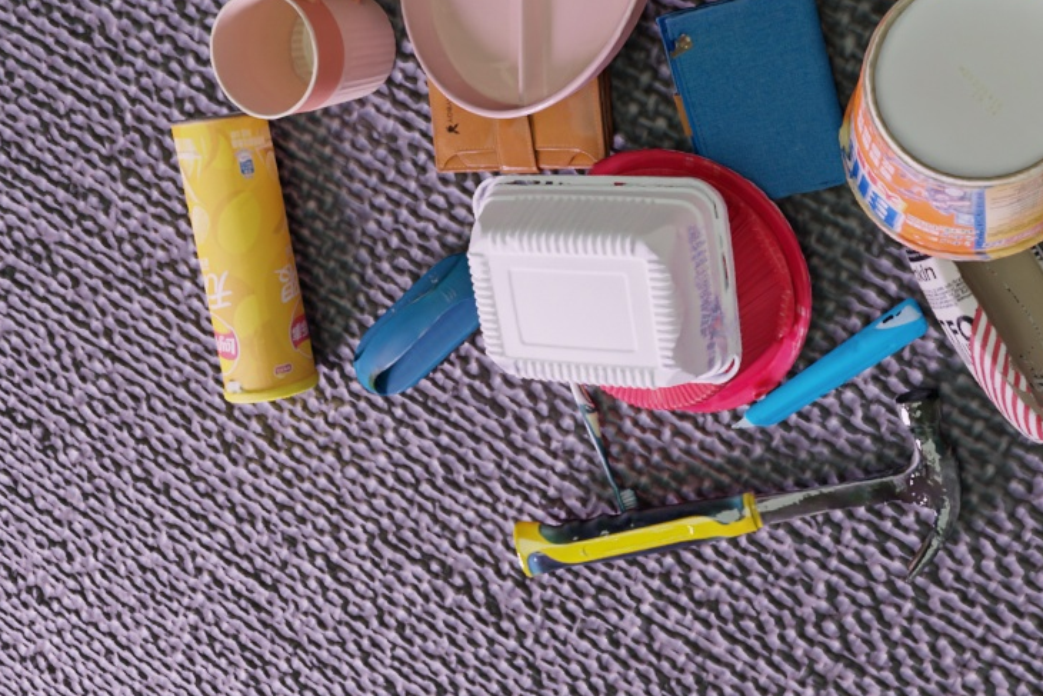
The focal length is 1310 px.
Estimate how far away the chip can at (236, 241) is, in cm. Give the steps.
Edge pixels: (216, 118), (273, 401)
Physical span across the line of sight ≈ 21.5 cm
Apparent span = sqrt((273 - 216)^2 + (401 - 118)^2) = 289 px
Distance from the camera = focal length * physical span / apparent span = 1310 * 21.5 / 289 = 97.5 cm
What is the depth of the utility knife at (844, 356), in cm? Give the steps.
Edge pixels: (738, 427), (920, 308)
Physical span across the line of sight ≈ 14.6 cm
Apparent span = sqrt((920 - 738)^2 + (427 - 308)^2) = 217 px
Distance from the camera = focal length * physical span / apparent span = 1310 * 14.6 / 217 = 88.1 cm
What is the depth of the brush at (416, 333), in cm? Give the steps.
Edge pixels: (360, 383), (470, 273)
Physical span across the line of sight ≈ 11.2 cm
Apparent span = sqrt((470 - 360)^2 + (383 - 273)^2) = 156 px
Distance from the camera = focal length * physical span / apparent span = 1310 * 11.2 / 156 = 94.1 cm
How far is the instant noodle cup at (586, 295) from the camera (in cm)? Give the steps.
Edge pixels: (472, 281), (735, 281)
Physical span across the line of sight ≈ 16.2 cm
Apparent span = 735 - 472 = 263 px
Distance from the camera = focal length * physical span / apparent span = 1310 * 16.2 / 263 = 80.7 cm
